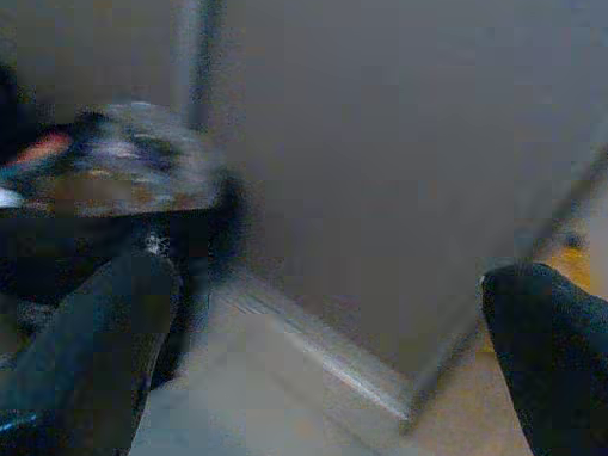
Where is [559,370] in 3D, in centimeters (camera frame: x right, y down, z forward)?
(4.0, 2.2, 7.7)

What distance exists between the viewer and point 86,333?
0.067 meters

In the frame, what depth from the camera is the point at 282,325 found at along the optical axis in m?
1.043

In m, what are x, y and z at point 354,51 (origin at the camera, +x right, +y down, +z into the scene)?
(0.075, -0.264, 0.740)

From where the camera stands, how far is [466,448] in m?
0.938

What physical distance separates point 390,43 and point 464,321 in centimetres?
47.4

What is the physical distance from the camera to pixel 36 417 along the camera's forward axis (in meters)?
0.056

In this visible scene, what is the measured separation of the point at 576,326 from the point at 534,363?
0.013 meters

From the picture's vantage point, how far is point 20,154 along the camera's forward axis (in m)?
0.884

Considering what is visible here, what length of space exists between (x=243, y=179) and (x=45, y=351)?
91.5cm

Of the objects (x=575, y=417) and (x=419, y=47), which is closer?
(x=575, y=417)

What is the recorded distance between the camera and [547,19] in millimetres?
599

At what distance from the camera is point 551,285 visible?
8.7cm

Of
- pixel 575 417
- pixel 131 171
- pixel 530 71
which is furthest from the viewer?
pixel 131 171

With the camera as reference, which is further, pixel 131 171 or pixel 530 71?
pixel 131 171

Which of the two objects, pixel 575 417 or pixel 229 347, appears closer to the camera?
pixel 575 417

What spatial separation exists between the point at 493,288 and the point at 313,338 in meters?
0.956

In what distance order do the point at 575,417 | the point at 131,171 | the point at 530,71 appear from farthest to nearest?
the point at 131,171
the point at 530,71
the point at 575,417

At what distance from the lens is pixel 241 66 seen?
85.7 cm

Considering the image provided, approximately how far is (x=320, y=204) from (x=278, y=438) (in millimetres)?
431

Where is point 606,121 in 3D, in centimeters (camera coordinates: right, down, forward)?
(37.3, -13.2, 61.6)

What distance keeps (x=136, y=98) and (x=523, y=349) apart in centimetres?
101.7

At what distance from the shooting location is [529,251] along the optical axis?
2.408ft
